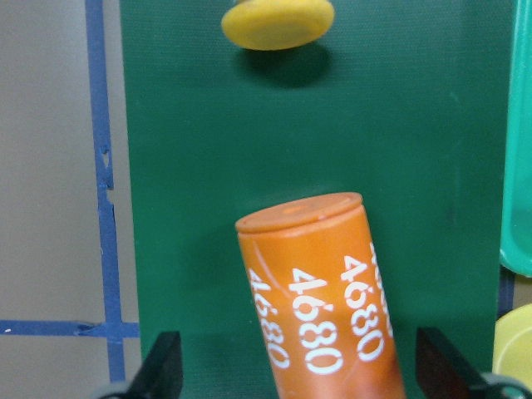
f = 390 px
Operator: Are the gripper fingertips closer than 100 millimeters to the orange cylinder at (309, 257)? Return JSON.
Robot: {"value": true}
